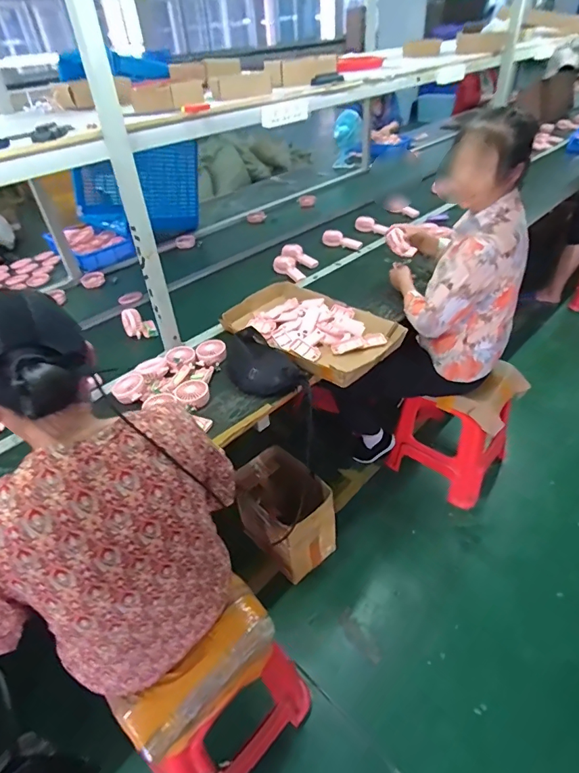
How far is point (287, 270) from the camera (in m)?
1.685
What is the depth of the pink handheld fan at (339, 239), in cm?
183.8
